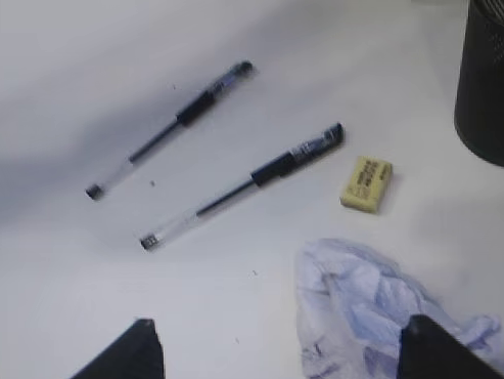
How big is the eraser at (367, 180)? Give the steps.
Actual span ≈ 3.4 cm
Opposite edges: (356, 209), (376, 159)
Span in the image = √((376 - 356)² + (209 - 159)²) = 54 px
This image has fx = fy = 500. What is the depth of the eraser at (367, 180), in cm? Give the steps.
Depth = focal length × actual span / span in the image = 500 × 3.4 / 54 = 31.5 cm
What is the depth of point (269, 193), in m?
0.328
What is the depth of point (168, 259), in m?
0.322
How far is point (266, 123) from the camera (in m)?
0.356
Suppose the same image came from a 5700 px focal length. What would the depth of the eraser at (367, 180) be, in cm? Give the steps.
Depth = focal length × actual span / span in the image = 5700 × 3.4 / 54 = 358.9 cm
